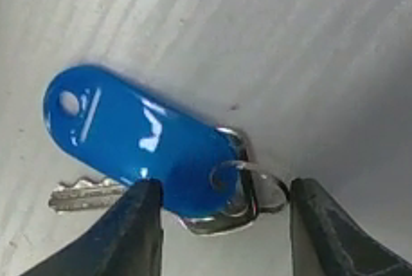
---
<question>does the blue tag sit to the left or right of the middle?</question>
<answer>left</answer>
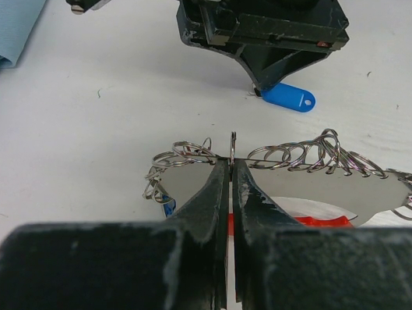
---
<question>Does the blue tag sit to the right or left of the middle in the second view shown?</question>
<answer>right</answer>
